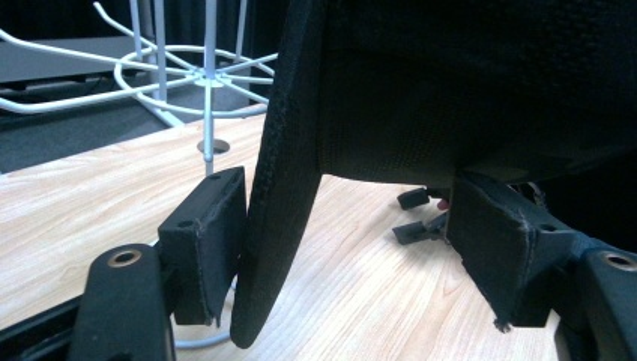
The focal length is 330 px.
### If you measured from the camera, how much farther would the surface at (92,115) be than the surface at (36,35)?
0.31 m

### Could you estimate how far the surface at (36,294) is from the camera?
0.28 m

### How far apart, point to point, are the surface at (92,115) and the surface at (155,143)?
1.56 m

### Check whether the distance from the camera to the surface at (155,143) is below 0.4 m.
nope

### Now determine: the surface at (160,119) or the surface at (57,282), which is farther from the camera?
the surface at (160,119)

